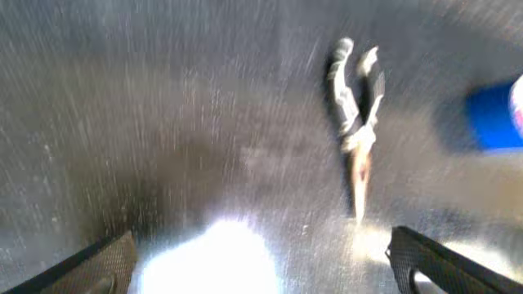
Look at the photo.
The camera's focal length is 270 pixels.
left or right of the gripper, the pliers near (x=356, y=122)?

For the pliers near (x=356, y=122), it's right.

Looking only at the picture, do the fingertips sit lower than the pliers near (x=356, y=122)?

Yes.

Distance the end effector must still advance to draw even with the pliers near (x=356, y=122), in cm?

I'd say 17.8 cm.

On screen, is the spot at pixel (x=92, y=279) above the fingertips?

No.

